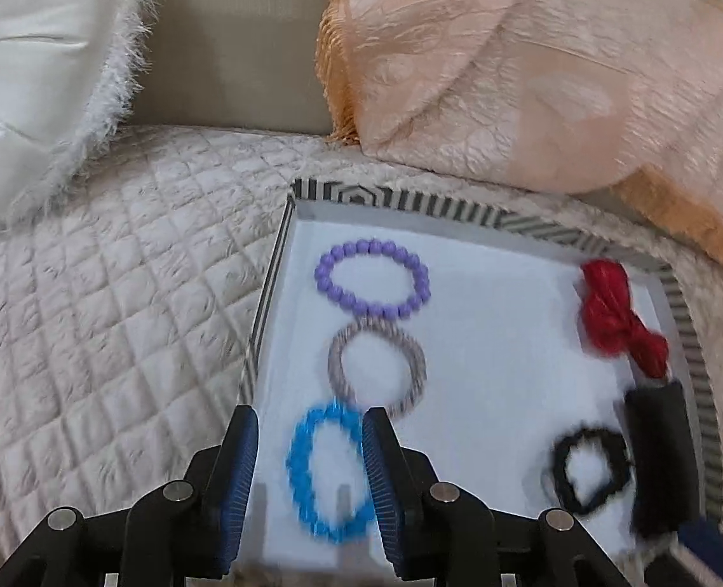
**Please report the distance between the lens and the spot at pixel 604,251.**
27.3 centimetres.

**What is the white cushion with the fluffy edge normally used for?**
Leaning or resting on

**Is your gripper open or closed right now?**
My gripper is open.

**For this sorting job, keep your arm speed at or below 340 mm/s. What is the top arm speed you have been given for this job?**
340 mm/s

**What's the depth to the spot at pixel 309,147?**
35.1 centimetres.

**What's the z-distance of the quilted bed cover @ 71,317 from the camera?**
21.2 centimetres.

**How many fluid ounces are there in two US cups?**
There are 16 US fluid ounces in two US cups.

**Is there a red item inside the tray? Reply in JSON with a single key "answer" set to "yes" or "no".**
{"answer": "yes"}

